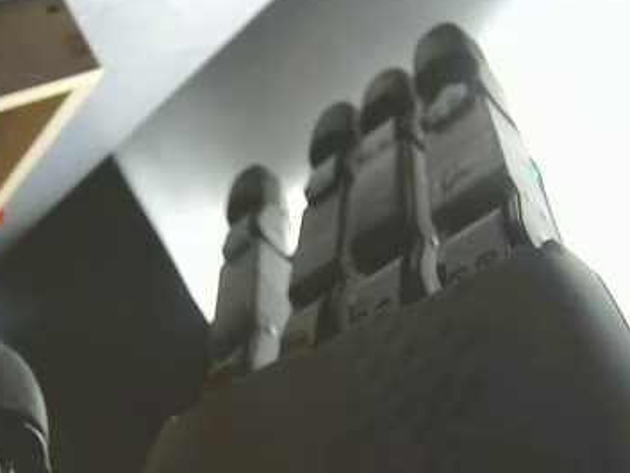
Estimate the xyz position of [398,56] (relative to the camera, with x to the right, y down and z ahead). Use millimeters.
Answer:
(65, -141, 466)

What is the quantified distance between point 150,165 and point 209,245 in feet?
0.34

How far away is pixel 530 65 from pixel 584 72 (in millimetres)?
35

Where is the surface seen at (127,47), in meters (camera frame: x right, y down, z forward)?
(-0.088, -0.089, 0.271)

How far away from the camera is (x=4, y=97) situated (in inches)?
6.56

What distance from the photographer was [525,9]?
1.356 ft

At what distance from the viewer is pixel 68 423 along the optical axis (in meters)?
0.82

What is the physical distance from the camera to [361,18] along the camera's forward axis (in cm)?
46.2

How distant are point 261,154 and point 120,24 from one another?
0.32 metres

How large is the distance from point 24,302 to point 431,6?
65.2cm

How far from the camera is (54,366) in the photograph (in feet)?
2.62

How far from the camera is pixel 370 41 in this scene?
0.47m

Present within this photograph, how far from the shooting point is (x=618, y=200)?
460 millimetres

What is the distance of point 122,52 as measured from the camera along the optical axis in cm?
27.3

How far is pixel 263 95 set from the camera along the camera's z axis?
1.719ft

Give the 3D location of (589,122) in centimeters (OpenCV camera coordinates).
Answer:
(19.6, -8.2, 43.9)
